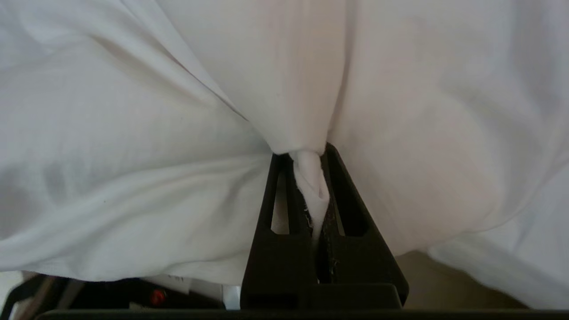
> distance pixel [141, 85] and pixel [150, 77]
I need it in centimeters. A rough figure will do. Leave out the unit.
1
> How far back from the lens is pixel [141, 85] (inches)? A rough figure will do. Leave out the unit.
6
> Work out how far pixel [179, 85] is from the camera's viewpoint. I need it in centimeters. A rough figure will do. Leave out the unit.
17
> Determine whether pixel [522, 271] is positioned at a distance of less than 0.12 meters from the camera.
No.
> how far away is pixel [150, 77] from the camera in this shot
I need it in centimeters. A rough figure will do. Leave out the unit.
17
